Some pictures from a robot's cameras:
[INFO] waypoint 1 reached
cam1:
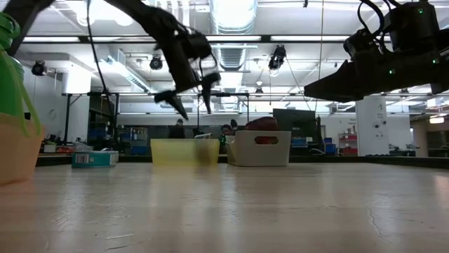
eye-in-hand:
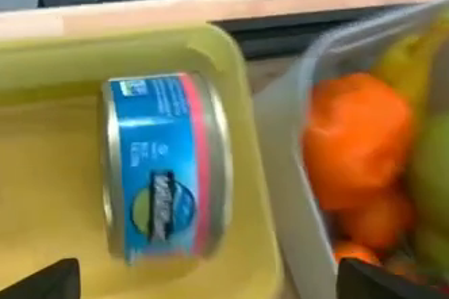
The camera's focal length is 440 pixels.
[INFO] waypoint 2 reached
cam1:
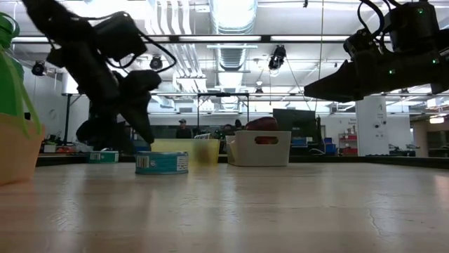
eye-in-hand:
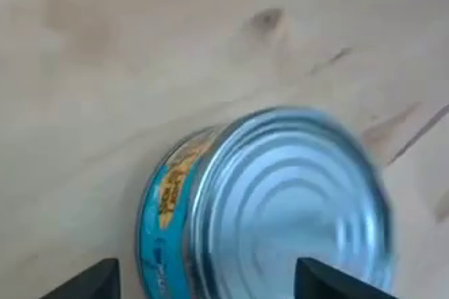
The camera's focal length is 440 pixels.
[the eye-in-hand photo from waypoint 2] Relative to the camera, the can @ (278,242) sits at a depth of 127mm.
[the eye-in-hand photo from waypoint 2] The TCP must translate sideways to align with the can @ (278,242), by 21mm to the right.
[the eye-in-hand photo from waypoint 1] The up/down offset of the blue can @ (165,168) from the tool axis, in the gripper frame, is 12mm up.
